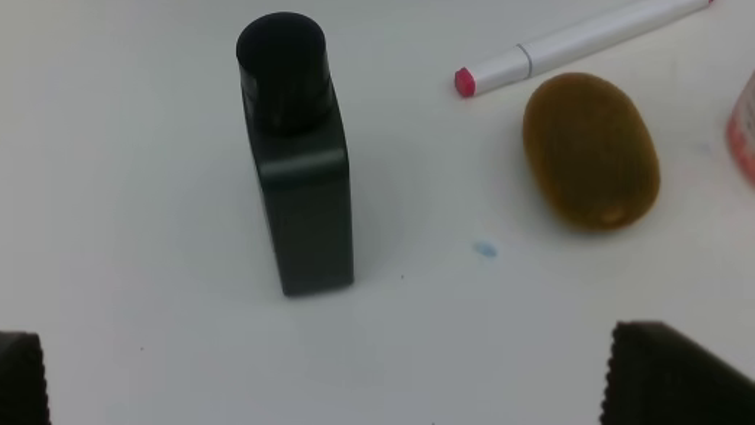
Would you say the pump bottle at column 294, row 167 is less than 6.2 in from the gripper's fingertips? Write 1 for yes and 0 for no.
0
